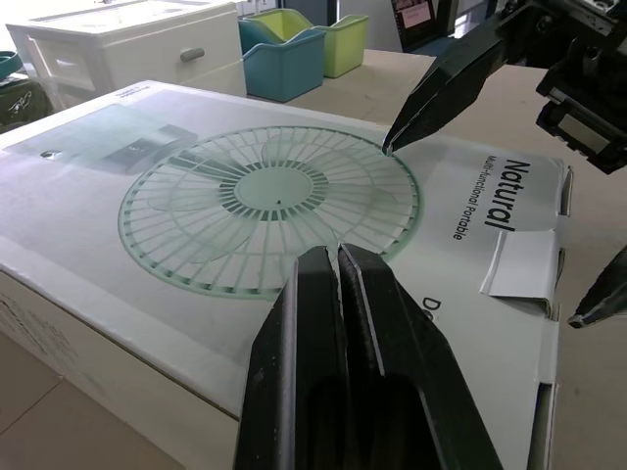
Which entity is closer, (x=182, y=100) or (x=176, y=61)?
(x=182, y=100)

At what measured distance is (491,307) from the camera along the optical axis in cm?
9.9

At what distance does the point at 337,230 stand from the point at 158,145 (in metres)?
0.102

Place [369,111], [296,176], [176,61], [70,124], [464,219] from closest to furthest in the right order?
[464,219] < [296,176] < [70,124] < [176,61] < [369,111]

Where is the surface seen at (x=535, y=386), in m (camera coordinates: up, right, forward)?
(-0.033, 0.048, 0.082)

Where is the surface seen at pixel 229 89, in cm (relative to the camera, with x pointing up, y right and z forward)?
(15.8, -9.2, 42.0)

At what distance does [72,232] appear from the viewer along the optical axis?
0.127 metres

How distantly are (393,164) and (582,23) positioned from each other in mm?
79

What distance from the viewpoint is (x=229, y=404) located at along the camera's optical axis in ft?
0.265

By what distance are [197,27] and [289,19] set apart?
0.282 meters

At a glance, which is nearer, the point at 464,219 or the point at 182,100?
the point at 464,219

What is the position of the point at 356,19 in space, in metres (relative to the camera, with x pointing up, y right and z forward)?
(0.305, 0.061, 0.541)

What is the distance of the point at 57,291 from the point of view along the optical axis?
106 mm

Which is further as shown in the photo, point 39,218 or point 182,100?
point 182,100

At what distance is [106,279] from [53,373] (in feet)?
0.341

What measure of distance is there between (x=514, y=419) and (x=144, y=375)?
9.0cm

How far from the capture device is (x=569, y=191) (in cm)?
14.2

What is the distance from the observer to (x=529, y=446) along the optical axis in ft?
0.243

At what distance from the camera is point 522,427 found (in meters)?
0.076

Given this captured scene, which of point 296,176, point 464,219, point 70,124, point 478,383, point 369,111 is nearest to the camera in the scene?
point 478,383

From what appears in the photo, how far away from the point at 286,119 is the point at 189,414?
143 mm

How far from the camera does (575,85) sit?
0.483 feet

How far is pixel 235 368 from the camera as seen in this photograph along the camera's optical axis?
8.6cm
